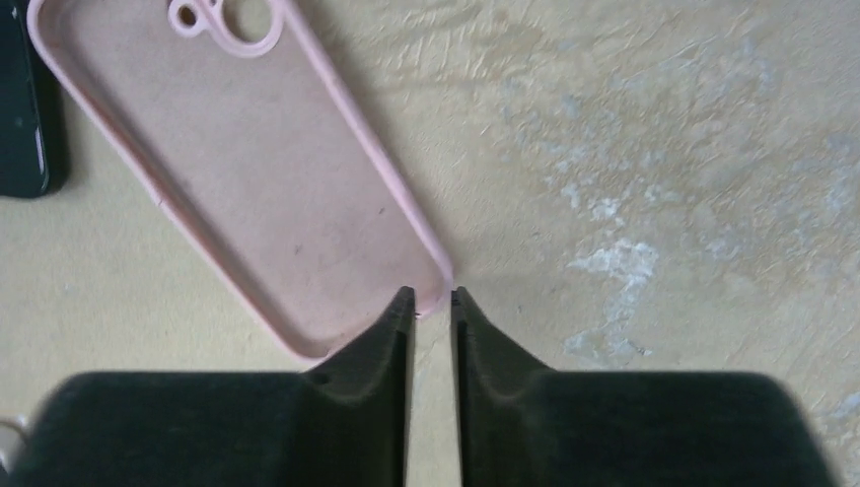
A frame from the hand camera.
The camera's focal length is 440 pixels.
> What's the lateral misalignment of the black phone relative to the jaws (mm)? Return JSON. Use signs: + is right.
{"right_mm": -141}
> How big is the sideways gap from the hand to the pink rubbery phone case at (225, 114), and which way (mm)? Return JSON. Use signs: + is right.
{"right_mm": -72}
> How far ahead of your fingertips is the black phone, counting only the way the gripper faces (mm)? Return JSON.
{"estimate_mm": 40}
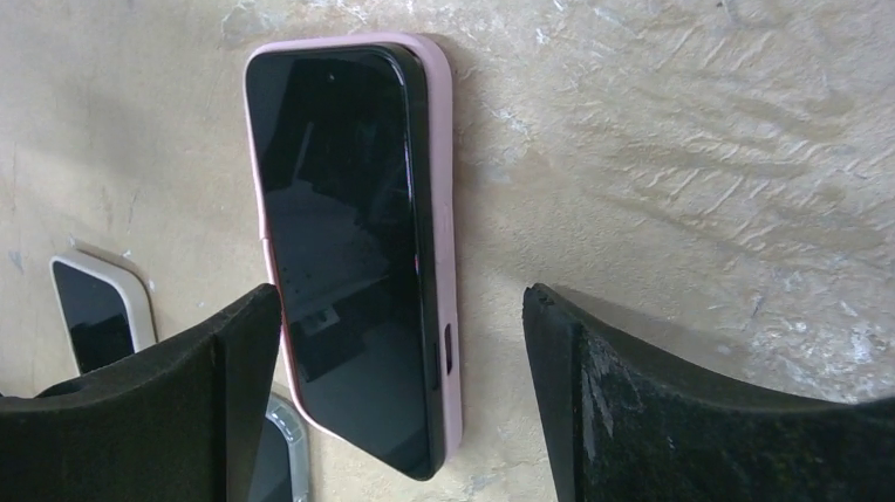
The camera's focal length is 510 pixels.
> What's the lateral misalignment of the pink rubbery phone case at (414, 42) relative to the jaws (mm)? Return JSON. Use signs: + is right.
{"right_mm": 3}
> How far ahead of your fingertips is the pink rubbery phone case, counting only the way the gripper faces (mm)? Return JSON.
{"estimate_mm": 45}
